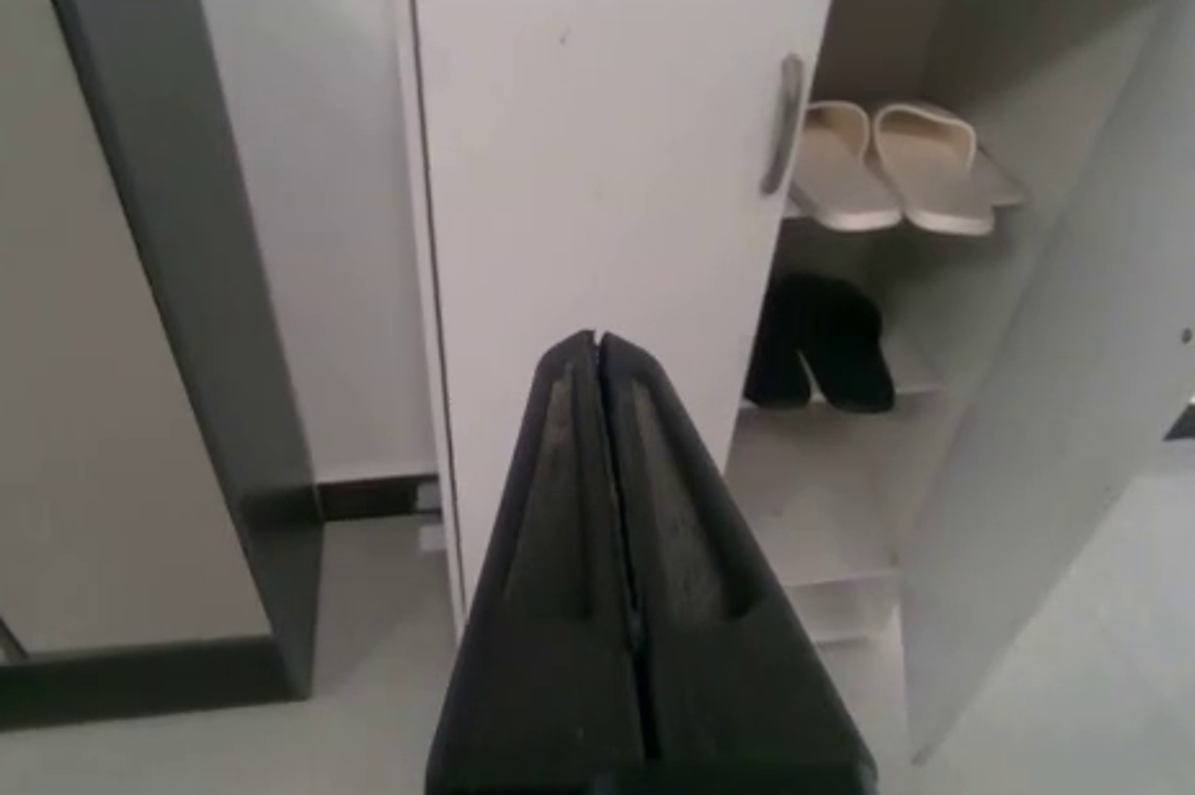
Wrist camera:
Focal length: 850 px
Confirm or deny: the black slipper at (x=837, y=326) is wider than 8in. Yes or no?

No

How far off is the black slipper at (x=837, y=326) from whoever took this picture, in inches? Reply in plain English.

The range from the camera to the black slipper at (x=837, y=326) is 34.8in.

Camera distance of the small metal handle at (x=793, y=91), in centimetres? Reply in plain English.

In camera coordinates, the small metal handle at (x=793, y=91) has a depth of 56.1cm.

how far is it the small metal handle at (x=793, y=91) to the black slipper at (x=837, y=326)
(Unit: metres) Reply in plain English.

In the real scene, the small metal handle at (x=793, y=91) and the black slipper at (x=837, y=326) are separated by 0.376m, point to point.

